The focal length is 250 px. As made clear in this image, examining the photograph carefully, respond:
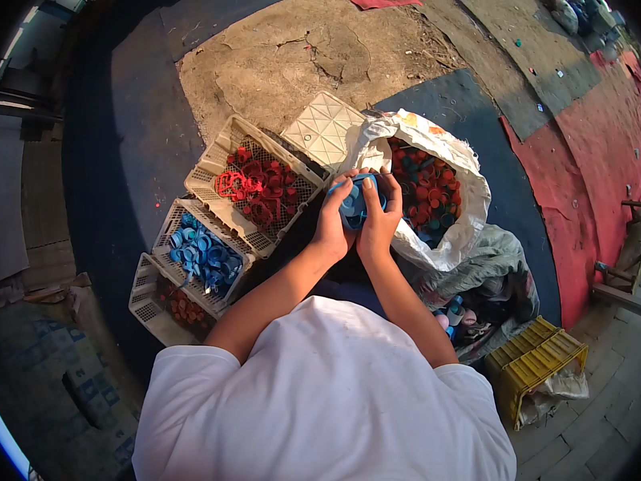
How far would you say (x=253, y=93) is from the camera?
1377 millimetres

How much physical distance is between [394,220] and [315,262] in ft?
0.477

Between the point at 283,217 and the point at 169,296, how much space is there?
2.313ft

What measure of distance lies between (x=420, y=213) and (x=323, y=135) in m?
0.662

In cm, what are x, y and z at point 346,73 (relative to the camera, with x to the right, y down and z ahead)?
(16.9, -110.8, 135.9)

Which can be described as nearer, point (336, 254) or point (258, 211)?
point (336, 254)

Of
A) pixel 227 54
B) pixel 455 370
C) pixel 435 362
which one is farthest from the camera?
pixel 227 54

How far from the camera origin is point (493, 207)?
1360 millimetres

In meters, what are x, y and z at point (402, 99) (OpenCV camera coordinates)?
(0.516, -0.899, 1.313)

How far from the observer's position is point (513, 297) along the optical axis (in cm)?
66.9

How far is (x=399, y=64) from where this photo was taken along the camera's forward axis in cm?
130.2

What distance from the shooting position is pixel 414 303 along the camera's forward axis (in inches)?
15.04

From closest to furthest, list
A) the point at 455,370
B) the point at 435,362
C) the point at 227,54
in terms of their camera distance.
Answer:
1. the point at 455,370
2. the point at 435,362
3. the point at 227,54

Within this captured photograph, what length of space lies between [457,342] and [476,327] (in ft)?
0.435

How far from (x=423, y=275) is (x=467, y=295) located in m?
0.214

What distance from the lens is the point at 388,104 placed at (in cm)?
134.2

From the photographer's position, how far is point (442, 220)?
63.1cm

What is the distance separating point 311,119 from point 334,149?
7.32 inches

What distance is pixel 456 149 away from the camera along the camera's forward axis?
487 millimetres

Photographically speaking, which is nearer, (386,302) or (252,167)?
(386,302)

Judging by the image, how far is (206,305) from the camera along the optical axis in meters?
0.874

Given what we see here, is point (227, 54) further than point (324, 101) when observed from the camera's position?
Yes

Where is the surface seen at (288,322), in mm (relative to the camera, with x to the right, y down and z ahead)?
(-48, 123, 353)
